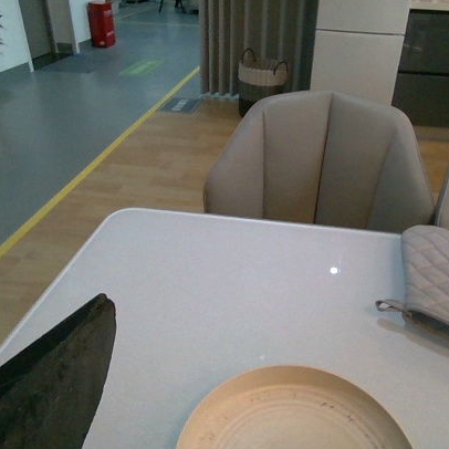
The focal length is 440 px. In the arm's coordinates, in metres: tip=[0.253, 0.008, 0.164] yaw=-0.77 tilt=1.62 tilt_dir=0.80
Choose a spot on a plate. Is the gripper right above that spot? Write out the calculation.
Plate: at (264, 426)
Spot straight below the gripper: below the image
Offset right in the image: about 0.015 m
Offset up in the image: about 0.218 m
Image right, in the arm's axes = (cos(yaw), sin(yaw)) = (cos(-0.77), sin(-0.77)) = (0.718, -0.696)
Image up, in the arm's axes = (-sin(yaw), cos(yaw)) = (0.696, 0.718)
Move = offset right * image right + offset up * image up = 0.015 * (0.718, -0.696) + 0.218 * (0.696, 0.718) = (0.162, 0.146) m
Target = tip + move = (0.253, 0.008) + (0.162, 0.146) = (0.415, 0.154) m
Length of the move = sqrt(0.162^2 + 0.146^2) = 0.218 m
Lined up (within 0.02 m)? 0.218 >= 0.02, so no
